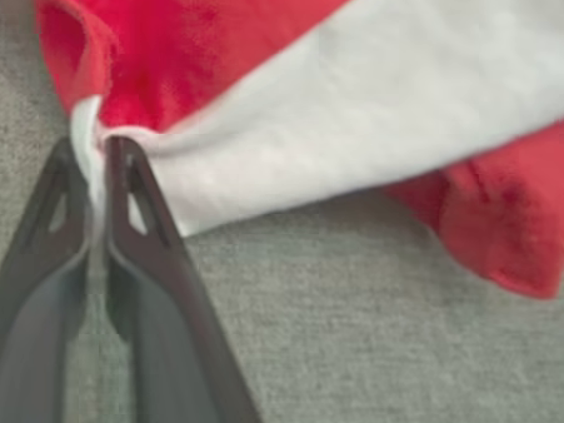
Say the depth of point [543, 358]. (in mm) 142
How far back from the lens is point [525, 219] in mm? 114
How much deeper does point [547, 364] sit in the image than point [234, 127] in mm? 45
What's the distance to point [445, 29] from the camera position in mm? 96
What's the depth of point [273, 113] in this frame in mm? 97
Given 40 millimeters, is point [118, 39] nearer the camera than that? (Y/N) N
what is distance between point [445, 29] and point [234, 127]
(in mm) 33
